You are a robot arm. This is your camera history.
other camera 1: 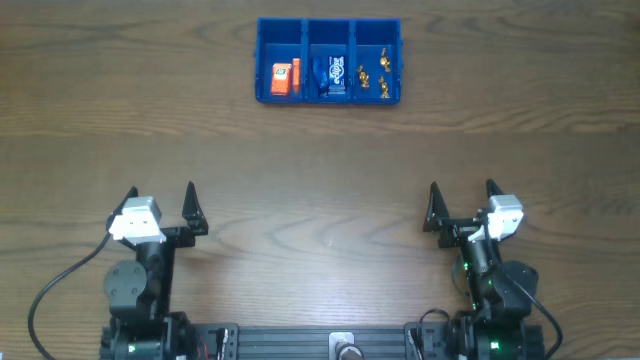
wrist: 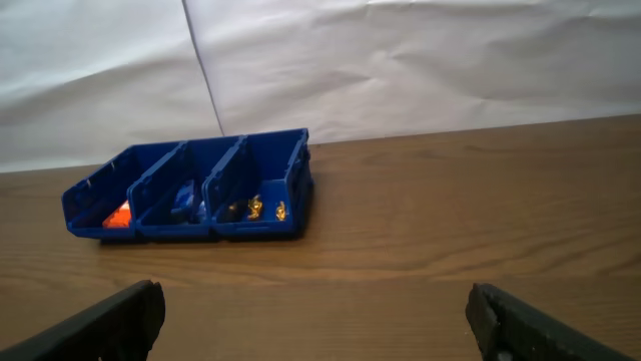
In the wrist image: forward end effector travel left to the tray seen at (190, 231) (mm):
242
